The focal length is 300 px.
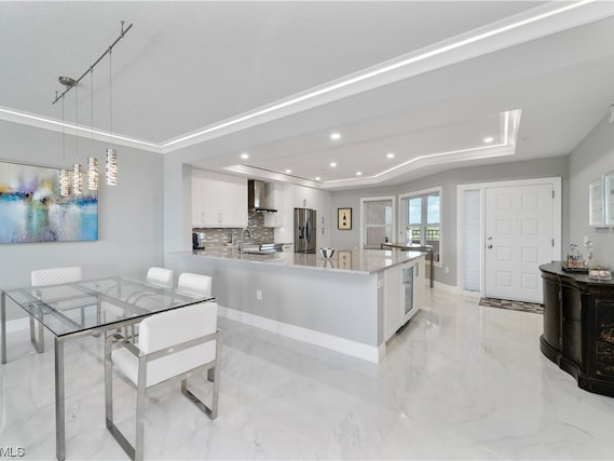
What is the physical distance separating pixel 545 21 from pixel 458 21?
49cm

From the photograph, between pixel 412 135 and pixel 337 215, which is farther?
pixel 337 215

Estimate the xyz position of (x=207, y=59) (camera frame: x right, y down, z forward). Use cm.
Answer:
(-76, -130, 225)

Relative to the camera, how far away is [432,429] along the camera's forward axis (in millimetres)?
1855

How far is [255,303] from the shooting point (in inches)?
144

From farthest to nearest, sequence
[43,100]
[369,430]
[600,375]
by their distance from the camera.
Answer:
[43,100], [600,375], [369,430]

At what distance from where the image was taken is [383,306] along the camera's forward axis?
2907mm

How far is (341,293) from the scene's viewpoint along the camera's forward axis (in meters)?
3.00

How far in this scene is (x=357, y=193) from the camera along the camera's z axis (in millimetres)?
7977

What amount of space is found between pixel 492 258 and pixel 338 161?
3.05 metres

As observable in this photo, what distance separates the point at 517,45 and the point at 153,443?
10.7 ft

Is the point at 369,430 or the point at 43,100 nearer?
the point at 369,430

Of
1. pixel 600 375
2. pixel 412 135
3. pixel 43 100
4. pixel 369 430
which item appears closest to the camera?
pixel 369 430

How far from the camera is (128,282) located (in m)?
2.87

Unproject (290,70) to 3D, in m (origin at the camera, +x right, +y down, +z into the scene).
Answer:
(-0.13, -1.28, 2.38)

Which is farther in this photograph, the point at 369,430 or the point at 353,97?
the point at 353,97

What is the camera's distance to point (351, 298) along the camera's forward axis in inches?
115

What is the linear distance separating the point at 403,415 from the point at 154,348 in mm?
1617

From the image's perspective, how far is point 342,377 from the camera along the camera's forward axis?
2.48 m

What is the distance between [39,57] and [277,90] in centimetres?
183

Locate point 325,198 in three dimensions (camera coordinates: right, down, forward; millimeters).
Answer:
(494, -885, 8200)

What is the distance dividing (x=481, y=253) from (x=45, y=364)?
5932 mm

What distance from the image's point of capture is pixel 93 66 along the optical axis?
2273mm
